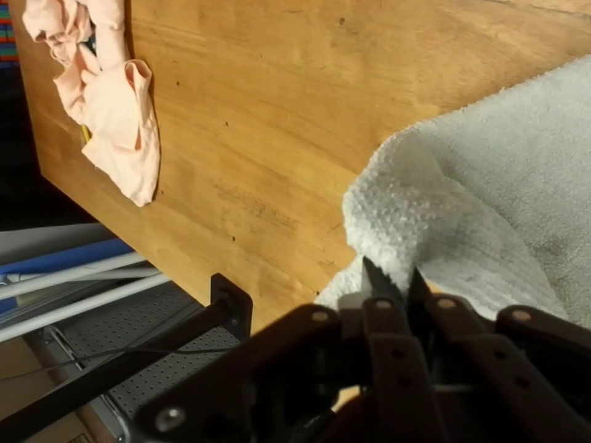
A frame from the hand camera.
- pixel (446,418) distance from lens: 0.086 m
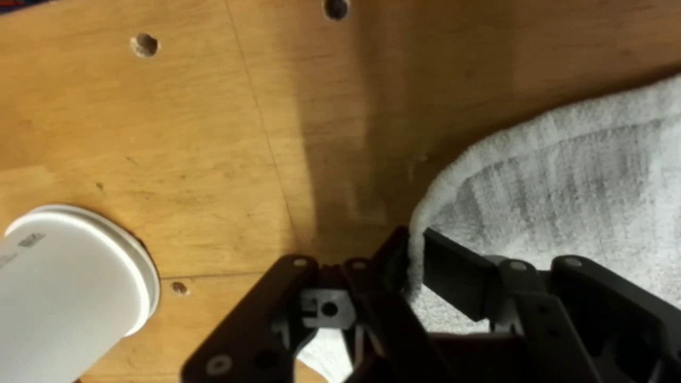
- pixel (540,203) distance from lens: 0.162 m
